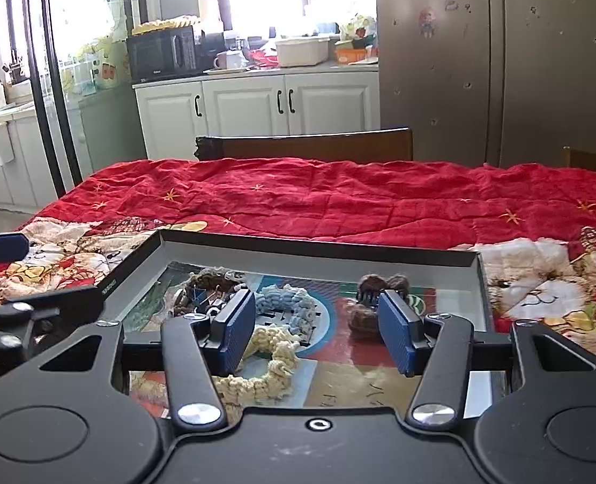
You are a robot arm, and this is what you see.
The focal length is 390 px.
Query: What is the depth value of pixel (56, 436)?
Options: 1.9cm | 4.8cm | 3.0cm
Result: 4.8cm
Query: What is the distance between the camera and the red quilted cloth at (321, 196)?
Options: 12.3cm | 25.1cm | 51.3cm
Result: 51.3cm
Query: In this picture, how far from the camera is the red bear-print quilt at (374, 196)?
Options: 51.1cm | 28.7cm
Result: 51.1cm
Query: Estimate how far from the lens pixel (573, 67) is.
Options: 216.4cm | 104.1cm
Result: 104.1cm
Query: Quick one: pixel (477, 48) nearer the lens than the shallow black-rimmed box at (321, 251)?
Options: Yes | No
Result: No
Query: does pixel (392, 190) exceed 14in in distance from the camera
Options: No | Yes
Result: Yes
